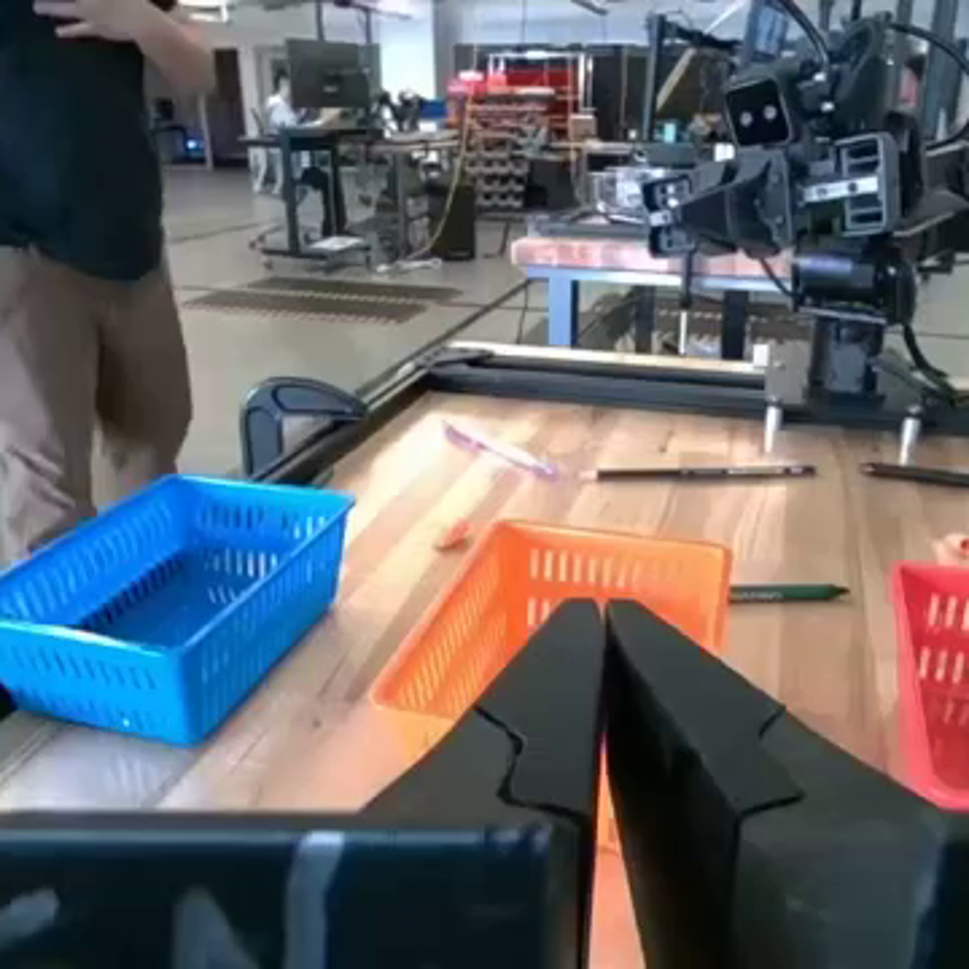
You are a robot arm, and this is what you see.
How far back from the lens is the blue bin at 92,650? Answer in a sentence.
From the lens, the blue bin at 92,650 is about 13.0 inches away.

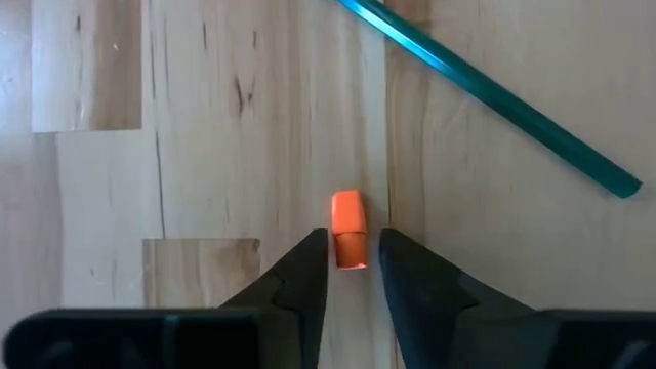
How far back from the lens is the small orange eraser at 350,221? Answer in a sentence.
From the lens, the small orange eraser at 350,221 is about 3.9 inches away.

